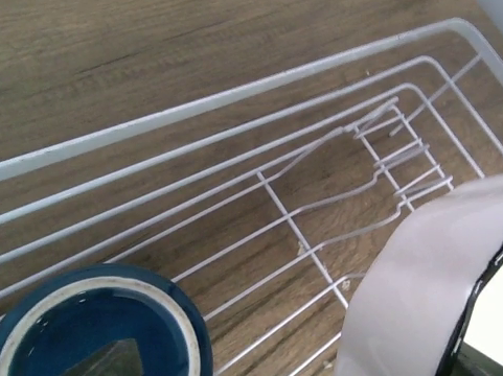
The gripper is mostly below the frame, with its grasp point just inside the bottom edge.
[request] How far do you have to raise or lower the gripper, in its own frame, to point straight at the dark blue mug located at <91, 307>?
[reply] 26 mm down.
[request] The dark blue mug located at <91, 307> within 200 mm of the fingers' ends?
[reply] Yes.
